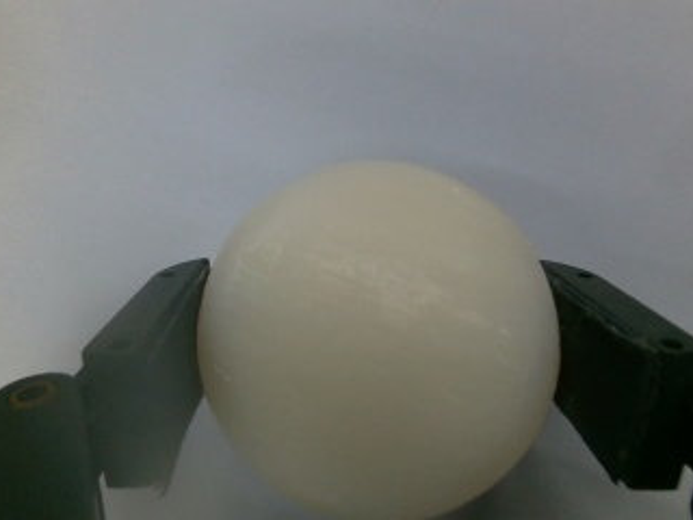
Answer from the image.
Where along the depth axis is the spot at (520, 163), counting from the camera? Measure in centimetres. Number only. 12.7
Where along the depth axis is the spot at (416, 300), counting from the camera? Measure in centimetres. Number only. 7.0
Where along the depth axis is the spot at (637, 369), counting from the camera? Measure in centimetres. Number only. 6.7
